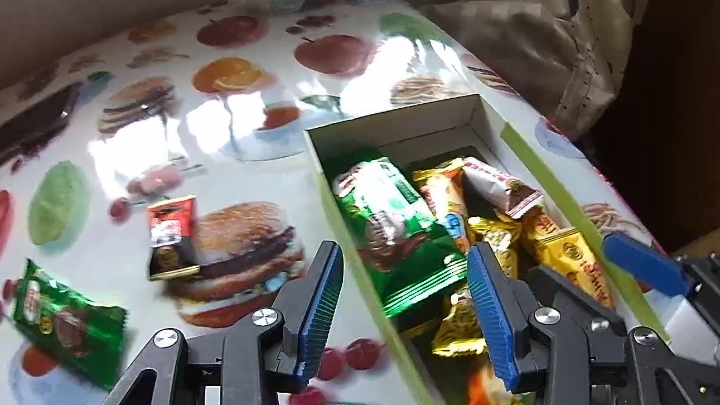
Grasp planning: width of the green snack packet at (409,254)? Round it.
5 cm
